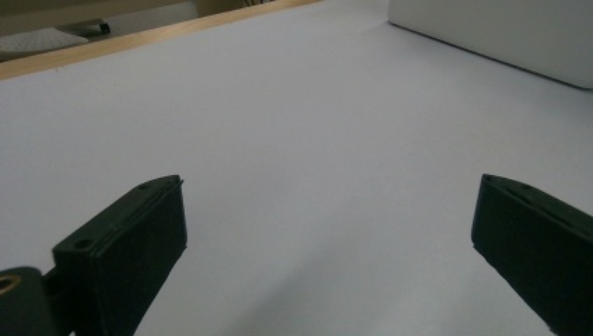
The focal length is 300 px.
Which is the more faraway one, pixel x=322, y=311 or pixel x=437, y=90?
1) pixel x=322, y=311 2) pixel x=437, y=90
2)
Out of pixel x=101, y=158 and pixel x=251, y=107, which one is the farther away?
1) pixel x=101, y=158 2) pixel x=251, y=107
2)
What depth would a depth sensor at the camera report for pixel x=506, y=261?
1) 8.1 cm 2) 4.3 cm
1)
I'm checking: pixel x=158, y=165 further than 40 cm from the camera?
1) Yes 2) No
2)
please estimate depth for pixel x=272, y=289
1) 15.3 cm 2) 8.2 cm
1)
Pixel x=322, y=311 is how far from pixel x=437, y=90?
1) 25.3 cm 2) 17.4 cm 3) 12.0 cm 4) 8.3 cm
1)
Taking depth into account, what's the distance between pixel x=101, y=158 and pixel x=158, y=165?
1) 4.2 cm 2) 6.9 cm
1)
